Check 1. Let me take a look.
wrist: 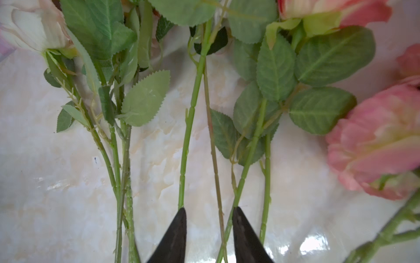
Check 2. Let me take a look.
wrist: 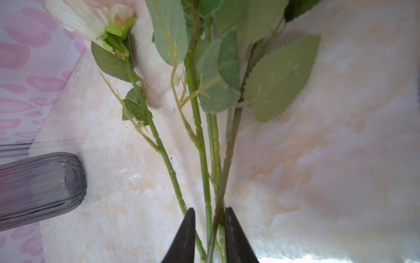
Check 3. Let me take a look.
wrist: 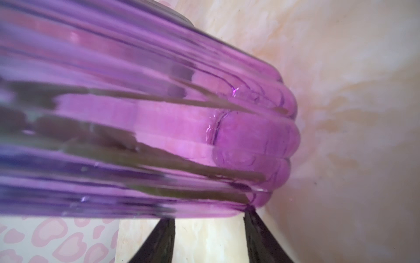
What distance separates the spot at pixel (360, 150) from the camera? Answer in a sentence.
That's 71 mm.
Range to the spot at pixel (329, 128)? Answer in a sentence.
The spot at pixel (329, 128) sits about 82 mm away.
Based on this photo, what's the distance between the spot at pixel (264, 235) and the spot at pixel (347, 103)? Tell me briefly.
Approximately 76 mm.
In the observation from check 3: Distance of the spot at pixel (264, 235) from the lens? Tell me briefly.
Looks like 69 mm.
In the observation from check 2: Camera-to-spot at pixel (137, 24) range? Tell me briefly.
172 mm.
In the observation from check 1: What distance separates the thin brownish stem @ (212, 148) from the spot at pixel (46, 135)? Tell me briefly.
Roughly 255 mm in a straight line.
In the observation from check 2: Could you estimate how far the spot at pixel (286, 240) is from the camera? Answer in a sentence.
That's 101 mm.
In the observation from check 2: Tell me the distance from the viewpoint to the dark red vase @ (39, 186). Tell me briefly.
Looks like 224 mm.
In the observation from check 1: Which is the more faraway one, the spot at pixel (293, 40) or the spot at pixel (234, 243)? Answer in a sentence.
The spot at pixel (293, 40) is the farther one.
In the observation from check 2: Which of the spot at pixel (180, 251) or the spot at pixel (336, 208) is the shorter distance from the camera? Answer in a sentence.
The spot at pixel (180, 251) is closest.
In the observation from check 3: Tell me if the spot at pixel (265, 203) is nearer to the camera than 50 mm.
no
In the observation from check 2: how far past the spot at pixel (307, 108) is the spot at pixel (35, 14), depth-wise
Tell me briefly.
120 mm behind.
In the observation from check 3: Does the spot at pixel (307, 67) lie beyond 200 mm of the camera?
no
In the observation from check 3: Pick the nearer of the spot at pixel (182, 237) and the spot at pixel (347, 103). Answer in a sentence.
The spot at pixel (347, 103) is closer to the camera.
